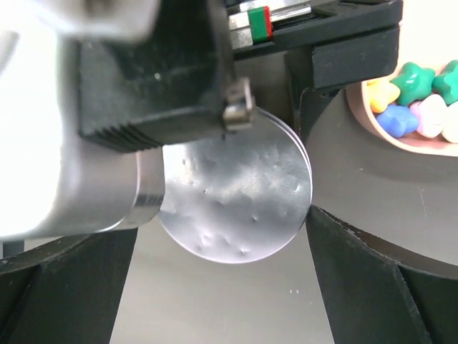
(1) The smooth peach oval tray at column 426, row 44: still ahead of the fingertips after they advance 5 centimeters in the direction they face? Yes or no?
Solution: yes
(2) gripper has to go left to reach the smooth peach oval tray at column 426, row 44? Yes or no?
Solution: no
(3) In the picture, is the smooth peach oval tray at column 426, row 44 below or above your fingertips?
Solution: above
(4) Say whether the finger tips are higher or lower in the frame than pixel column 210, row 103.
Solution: lower
